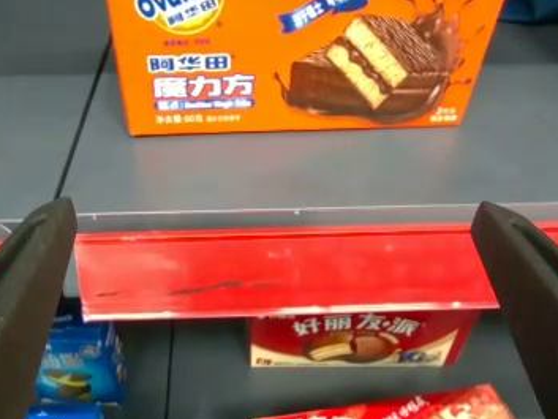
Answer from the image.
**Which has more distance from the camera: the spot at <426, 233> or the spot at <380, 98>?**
The spot at <380, 98>.

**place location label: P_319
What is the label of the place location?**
P_319

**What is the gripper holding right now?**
The gripper doesn't appear to be holding anything.

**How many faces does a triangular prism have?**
A triangular prism has five faces.

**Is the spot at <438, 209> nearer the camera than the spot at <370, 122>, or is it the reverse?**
The spot at <438, 209>.

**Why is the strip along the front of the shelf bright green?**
The strip along the front of the shelf is red, not green.

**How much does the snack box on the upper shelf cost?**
Can't tell from the photo.

